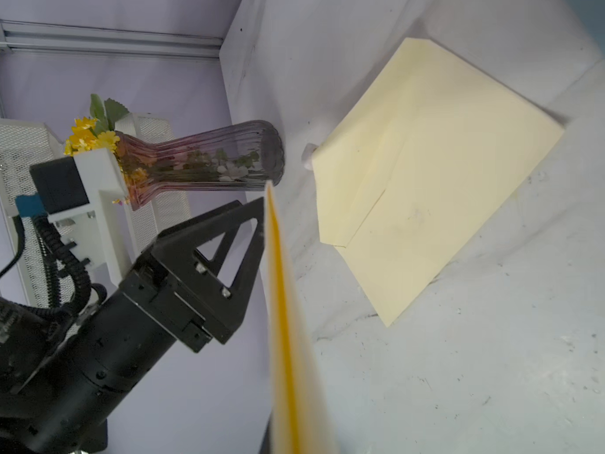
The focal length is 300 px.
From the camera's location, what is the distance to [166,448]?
0.608 m

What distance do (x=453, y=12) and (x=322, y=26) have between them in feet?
0.515

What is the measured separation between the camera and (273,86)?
0.440m

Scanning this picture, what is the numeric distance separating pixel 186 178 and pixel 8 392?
283 millimetres

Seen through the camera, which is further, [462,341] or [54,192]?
[462,341]

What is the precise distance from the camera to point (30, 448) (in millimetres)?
175

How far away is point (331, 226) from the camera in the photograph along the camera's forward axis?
1.133 ft

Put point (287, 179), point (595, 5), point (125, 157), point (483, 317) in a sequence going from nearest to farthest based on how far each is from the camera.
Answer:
point (595, 5)
point (483, 317)
point (125, 157)
point (287, 179)

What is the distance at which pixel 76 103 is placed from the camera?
52.9 centimetres

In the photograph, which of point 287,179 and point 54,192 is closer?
point 54,192

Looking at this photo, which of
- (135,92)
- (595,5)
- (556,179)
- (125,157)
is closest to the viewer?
(595,5)

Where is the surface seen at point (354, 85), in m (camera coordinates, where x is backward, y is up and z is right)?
(-0.295, 0.129, 0.050)

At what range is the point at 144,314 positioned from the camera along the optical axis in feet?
0.624

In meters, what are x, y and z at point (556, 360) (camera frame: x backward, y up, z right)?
(-0.187, -0.078, 0.158)

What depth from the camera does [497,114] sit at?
0.623 ft

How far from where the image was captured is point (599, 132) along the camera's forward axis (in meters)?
0.154

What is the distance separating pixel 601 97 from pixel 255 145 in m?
0.367

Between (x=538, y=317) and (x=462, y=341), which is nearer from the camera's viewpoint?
(x=538, y=317)

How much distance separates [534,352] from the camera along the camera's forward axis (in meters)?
0.197

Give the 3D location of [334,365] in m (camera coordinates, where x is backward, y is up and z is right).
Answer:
(-0.435, -0.191, 0.047)

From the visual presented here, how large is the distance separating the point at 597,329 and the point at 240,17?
565mm

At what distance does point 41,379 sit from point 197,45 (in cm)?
60.9

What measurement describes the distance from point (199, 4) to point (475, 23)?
491mm
